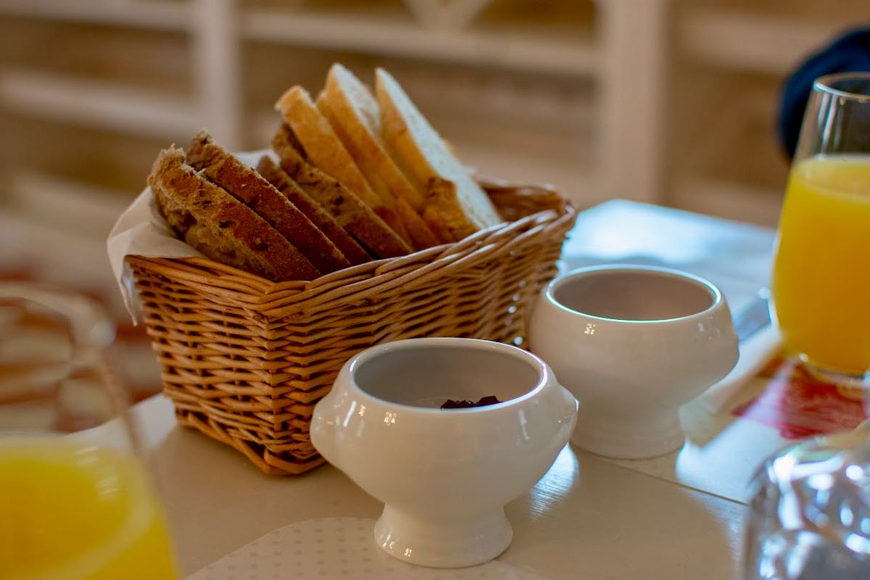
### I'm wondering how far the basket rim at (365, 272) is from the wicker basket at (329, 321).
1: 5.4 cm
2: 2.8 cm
2

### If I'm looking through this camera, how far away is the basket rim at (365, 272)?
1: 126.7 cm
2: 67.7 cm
2

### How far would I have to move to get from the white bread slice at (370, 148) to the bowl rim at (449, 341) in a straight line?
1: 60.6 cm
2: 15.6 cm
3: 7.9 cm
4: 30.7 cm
2

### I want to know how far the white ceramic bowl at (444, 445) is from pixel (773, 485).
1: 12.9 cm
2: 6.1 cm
1

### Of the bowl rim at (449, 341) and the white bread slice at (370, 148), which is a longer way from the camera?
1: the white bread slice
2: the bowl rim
1

